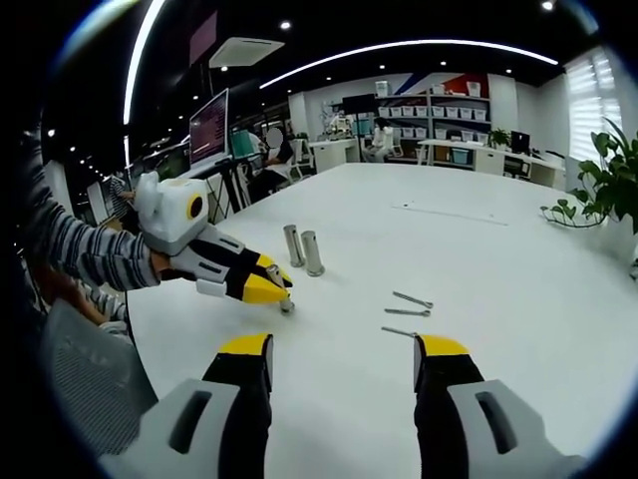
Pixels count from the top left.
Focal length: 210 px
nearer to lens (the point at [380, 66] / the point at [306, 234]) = point at [306, 234]
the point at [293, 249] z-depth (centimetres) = 32.0
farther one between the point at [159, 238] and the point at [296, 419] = point at [159, 238]
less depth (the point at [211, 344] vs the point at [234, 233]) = point at [211, 344]
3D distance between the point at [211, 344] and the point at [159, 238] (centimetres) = 14.1
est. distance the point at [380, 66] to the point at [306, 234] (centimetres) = 590.3
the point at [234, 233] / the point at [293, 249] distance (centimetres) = 25.0
